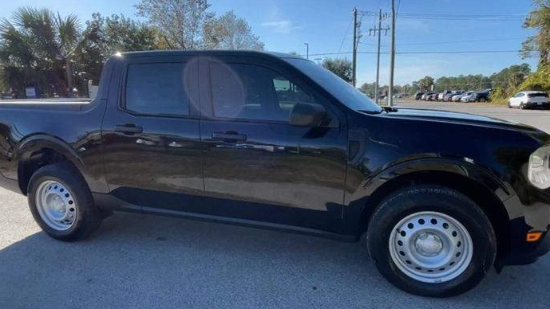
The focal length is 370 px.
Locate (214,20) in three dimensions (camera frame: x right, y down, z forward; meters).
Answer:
(-4.92, -10.92, 30.07)

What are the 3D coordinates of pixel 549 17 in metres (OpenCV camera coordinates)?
(19.89, -9.96, 26.27)

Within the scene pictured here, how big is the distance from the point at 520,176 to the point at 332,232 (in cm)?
141

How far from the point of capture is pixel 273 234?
12.8 feet

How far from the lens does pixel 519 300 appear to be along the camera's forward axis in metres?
2.61

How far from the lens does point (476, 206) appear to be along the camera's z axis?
2543 mm

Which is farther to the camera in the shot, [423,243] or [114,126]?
[114,126]

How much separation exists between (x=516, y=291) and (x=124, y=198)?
138 inches

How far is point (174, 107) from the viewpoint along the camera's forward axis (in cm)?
333

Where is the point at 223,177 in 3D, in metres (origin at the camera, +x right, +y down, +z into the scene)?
(-0.44, 0.21, 3.17)

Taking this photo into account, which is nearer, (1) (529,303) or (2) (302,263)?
(1) (529,303)

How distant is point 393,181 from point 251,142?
1173 millimetres

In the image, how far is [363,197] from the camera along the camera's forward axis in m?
2.81

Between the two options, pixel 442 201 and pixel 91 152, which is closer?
pixel 442 201

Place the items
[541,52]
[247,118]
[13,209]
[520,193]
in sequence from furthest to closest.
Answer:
[541,52] > [13,209] > [247,118] > [520,193]

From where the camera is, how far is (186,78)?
3.31 m

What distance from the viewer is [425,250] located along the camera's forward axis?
274cm

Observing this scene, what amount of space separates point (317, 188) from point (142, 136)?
5.52 ft

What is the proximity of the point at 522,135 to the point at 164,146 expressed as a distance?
284 cm

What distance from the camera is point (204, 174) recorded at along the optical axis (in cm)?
323

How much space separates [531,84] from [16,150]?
41824 millimetres

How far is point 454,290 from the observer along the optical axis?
2.62 metres

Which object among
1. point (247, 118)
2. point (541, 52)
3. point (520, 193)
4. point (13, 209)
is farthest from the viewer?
point (541, 52)
